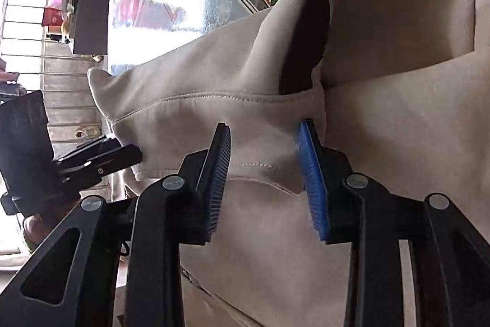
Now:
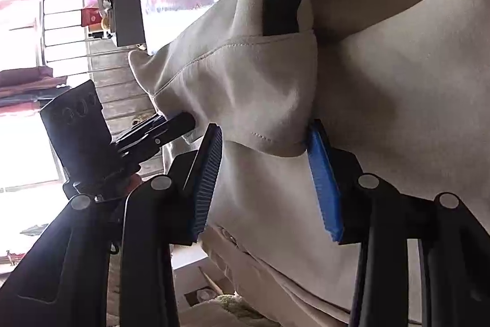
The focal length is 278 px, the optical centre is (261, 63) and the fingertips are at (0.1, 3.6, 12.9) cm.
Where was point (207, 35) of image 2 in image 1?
[194, 73]
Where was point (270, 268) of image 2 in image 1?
[226, 304]
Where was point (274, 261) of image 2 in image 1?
[232, 298]
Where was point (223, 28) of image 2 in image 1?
[217, 70]
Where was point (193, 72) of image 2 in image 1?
[172, 110]
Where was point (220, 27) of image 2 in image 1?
[212, 68]
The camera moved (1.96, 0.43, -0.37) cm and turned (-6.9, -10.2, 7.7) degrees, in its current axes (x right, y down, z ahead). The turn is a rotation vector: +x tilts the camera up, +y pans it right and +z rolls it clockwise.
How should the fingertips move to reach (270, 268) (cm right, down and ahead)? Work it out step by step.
Match in image 1: (226, 304)
Lens distortion: too large to triangulate
Depth by eye ~ 17.4 cm
Right of the camera ~ 0.7 cm
Down from the camera ~ 16.1 cm
From the fingertips = (right, down, depth) - fingertips = (0.7, 16.1, 17.4) - (0.1, 3.6, 12.9) = (0.6, 12.5, 4.5) cm
Between the fingers? no
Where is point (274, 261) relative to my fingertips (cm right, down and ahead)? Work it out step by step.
Match in image 1: (232, 298)
Lens distortion: large, but it mostly cancels out here
Without the rotation = (232, 298) rotated by (6.9, 10.2, -7.7) degrees = (309, 245)
Shift in x = 309 - 274 = 35 px
Pixels from centre = 309 - 261 = 48 px
Depth = (focal length * move right - pixels from centre * move ahead) / shift = (278 * 1.96 - 48 * (-0.37)) / 35 = (544.88 - (-17.76)) / 35 = 562.64 / 35 = 16.1 cm
Right of the camera ~ 0.9 cm
Down from the camera ~ 14.1 cm
From the fingertips = (right, down, depth) - fingertips = (0.9, 14.1, 16.1) - (0.1, 3.6, 12.9) = (0.8, 10.5, 3.2) cm
Between the fingers? no
